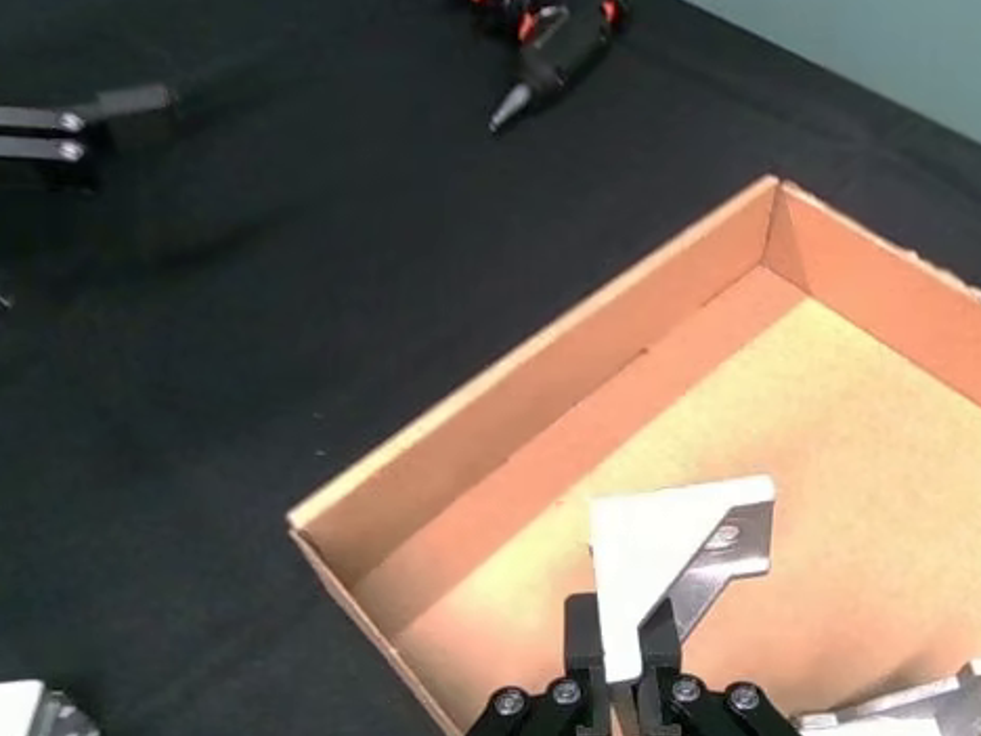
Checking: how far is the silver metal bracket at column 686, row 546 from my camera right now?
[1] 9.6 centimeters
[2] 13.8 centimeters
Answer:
2
